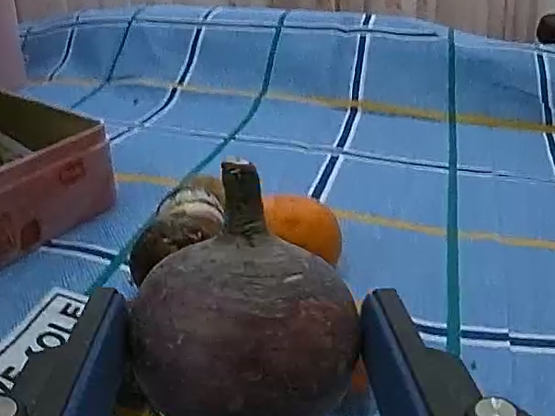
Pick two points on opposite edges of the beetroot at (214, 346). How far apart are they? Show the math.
True size ≈ 4.7 cm
Opposite edges: (150, 407), (315, 252)
Size in pixels = √((315 − 150)² + (407 − 252)²) = 226 px
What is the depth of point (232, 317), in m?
0.102
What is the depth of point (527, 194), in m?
0.309
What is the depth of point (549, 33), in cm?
183.0
